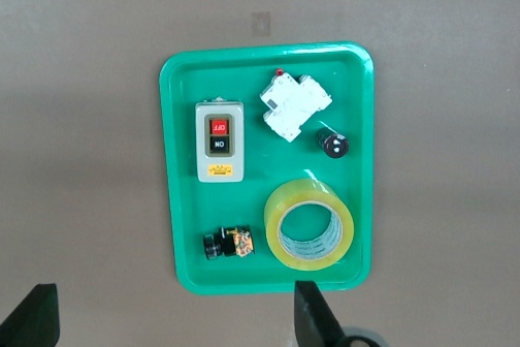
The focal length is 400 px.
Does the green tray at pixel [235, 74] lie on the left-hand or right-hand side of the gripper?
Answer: right
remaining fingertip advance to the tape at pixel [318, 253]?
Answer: roughly 35.2 cm
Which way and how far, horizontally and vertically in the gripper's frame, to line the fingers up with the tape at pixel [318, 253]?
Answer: right 16.1 cm, then down 12.0 cm
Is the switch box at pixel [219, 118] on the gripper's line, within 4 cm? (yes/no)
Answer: no
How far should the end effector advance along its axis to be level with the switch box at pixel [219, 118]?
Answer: roughly 32.2 cm
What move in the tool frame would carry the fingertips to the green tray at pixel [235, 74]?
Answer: right 5.1 cm, then up 11.3 cm, then forward 36.2 cm
